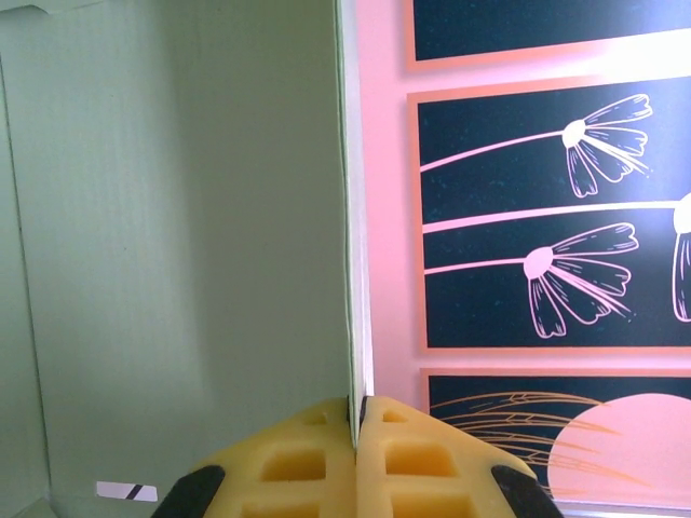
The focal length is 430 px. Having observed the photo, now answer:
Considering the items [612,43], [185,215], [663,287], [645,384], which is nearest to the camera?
[185,215]

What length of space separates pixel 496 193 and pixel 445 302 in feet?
0.485

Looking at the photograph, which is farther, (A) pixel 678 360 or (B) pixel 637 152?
(A) pixel 678 360

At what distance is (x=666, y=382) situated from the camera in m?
0.529

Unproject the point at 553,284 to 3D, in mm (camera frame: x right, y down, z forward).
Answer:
(251, 25, 512)

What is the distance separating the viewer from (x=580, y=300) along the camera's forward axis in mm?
513

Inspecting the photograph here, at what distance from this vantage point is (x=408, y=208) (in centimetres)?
50.9

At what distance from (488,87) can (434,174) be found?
106 mm

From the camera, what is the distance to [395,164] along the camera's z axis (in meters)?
0.494

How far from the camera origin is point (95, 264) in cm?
14.0

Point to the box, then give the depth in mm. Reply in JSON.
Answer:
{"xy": [184, 239], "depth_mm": 135}

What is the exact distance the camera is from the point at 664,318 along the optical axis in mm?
503

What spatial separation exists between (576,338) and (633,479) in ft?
0.781

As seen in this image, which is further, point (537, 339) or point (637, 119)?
point (537, 339)

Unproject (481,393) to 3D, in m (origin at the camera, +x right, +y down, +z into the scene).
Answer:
(0.184, 0.176, 0.577)

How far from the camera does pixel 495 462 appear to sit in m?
0.063

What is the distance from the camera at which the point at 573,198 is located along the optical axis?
0.476 m

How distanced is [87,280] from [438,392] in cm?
52.4
